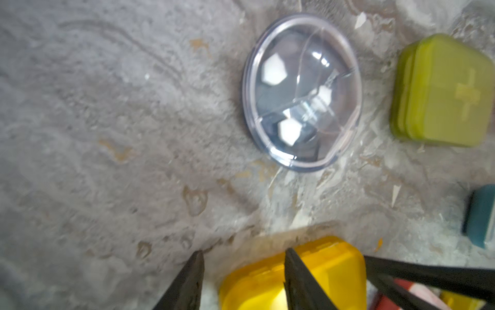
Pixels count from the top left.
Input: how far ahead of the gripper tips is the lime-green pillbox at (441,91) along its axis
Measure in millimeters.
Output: 67 mm or so.
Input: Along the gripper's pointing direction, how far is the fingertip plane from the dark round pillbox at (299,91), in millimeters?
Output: Close to 40 mm.
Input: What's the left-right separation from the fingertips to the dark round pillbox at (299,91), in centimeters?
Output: From here, 3.2 cm right.
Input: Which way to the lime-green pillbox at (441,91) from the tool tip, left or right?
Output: Right, no doubt.
